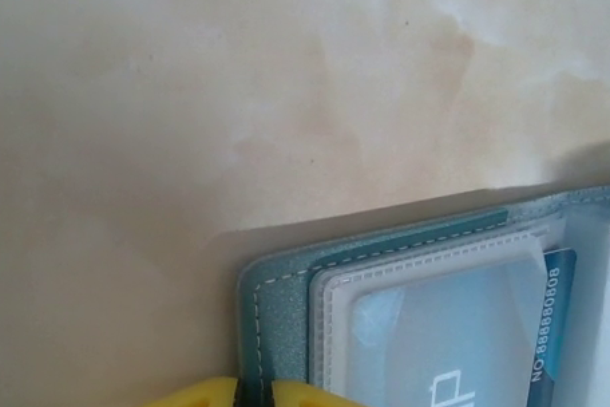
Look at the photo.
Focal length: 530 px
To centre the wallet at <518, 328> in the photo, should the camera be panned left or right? Right
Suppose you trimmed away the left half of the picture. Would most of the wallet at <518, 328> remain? Yes
